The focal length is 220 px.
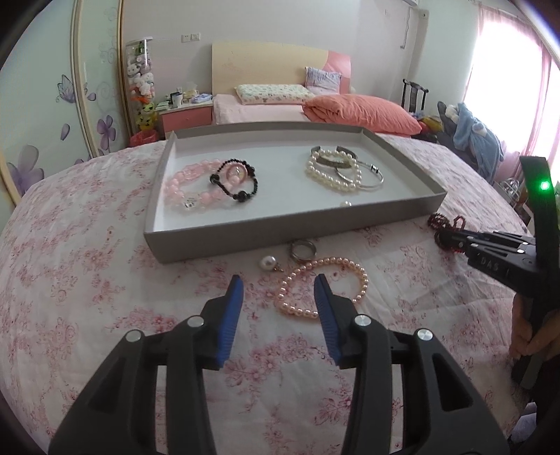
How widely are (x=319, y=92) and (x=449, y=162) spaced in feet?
5.762

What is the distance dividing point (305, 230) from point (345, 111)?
44.38 inches

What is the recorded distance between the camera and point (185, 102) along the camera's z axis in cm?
151.9

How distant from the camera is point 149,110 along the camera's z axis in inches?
56.43

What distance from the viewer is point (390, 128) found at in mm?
1106

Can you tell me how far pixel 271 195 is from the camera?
22.2 cm

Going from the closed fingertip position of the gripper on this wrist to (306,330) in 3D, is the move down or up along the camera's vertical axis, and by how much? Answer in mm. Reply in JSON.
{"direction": "down", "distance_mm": 32}

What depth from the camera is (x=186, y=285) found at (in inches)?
5.62

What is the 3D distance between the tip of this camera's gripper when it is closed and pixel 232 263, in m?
0.047

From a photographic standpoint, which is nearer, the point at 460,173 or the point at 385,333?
the point at 385,333

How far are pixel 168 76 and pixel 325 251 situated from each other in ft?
7.237

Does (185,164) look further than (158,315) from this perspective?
Yes

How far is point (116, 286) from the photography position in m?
0.130

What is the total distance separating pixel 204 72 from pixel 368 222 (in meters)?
2.154

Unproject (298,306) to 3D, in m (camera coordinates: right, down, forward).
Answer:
(0.013, 0.054, 0.141)

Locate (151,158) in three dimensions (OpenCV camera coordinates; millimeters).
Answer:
(-194, -107, 273)

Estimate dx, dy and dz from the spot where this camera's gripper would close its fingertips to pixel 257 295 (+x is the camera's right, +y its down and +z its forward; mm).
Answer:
(-15, 12, 14)

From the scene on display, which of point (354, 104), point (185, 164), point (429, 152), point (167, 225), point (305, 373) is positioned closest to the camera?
point (305, 373)

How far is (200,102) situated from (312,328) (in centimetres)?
191.9

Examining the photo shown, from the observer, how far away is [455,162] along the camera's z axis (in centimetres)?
43.2

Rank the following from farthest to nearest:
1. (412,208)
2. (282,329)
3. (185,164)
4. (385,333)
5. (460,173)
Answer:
1. (460,173)
2. (185,164)
3. (412,208)
4. (282,329)
5. (385,333)

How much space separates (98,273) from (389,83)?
10.842ft

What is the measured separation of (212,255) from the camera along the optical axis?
0.527 ft

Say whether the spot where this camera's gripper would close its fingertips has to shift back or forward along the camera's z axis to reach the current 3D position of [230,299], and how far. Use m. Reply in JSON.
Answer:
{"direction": "back", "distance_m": 0.036}

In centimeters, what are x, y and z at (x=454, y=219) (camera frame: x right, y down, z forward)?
(23.0, -1.2, 21.4)

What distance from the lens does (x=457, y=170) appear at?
38.5 centimetres

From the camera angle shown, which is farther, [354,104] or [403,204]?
[354,104]
